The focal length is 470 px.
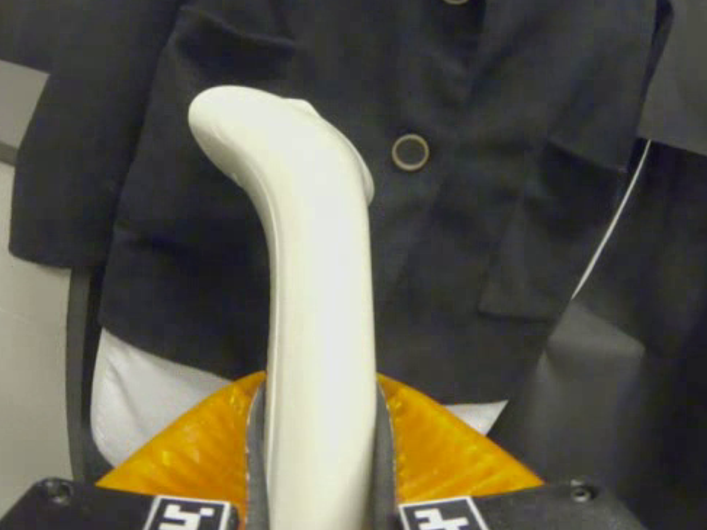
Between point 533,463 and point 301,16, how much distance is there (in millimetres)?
1117

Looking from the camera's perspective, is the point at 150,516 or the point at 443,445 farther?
the point at 443,445

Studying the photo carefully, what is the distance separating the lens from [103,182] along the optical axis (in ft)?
0.826

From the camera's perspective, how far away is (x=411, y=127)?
26.8cm

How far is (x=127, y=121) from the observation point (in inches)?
9.42

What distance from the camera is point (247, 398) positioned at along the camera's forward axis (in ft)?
0.404

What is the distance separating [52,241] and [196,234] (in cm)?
10.4

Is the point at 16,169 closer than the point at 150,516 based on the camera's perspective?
No

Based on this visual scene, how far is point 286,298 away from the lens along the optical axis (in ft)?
0.412

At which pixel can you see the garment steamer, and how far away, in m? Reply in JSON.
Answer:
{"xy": [308, 299], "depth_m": 0.123}

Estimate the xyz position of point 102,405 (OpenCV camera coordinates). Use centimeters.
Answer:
(-18.4, 13.1, 30.3)

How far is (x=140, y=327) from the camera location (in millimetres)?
275

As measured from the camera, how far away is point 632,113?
12.05 inches

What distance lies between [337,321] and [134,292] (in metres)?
0.196

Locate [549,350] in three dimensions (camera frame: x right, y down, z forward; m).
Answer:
(0.430, 0.232, 0.960)

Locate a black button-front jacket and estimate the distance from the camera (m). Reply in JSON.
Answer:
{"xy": [344, 39], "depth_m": 0.243}

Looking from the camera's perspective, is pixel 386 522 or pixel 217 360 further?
pixel 217 360

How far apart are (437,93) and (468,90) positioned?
2.1 centimetres

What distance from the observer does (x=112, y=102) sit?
0.231 m
